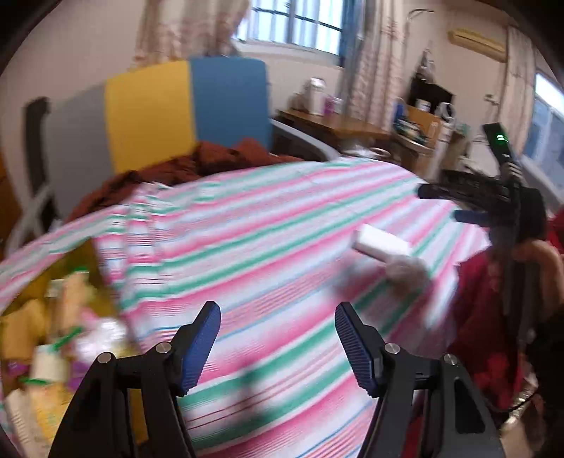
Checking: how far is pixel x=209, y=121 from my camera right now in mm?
769 mm.
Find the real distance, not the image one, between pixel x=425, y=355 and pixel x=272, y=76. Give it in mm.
1395 mm.
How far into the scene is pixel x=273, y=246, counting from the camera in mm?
309 mm.
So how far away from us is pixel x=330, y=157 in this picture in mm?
675 mm.
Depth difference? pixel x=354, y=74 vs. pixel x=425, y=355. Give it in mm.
876 mm.
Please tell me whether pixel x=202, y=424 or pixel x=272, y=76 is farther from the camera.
Pixel x=272, y=76.
